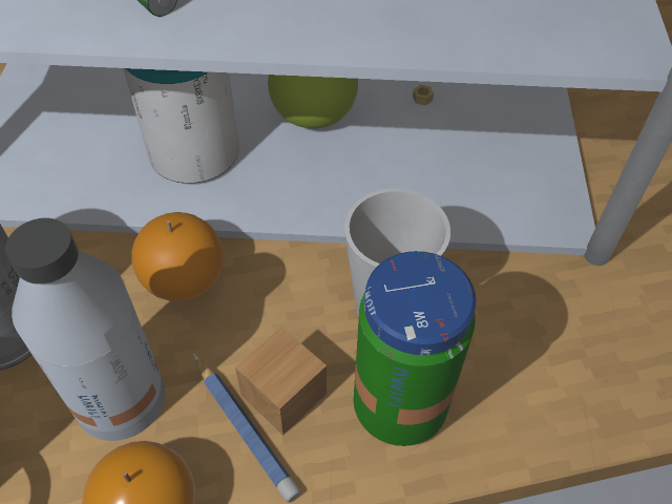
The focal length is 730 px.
Q: Estimate how far from the lens the can located at (185, 122) is. [millimeters]
A: 525 millimetres
Q: From the camera's viewpoint, is the jar located at (412, 345) closer in than the pencil located at (249, 433)?
A: Yes
Q: Estimate the camera's range to point (579, 45). [millimeters]
A: 435 millimetres
Q: Say which is nearer to the lens: point (662, 213) or point (363, 272).
A: Point (363, 272)
Q: Check which of point (431, 364) and point (376, 14) is farther from the camera.
A: Point (376, 14)
Q: Going by depth from the camera, is point (639, 127) the nearer one relative to point (427, 422)?
A: No
Q: Now find how far the pencil located at (249, 433) is from the can located at (185, 122). [millimeters]
A: 225 millimetres
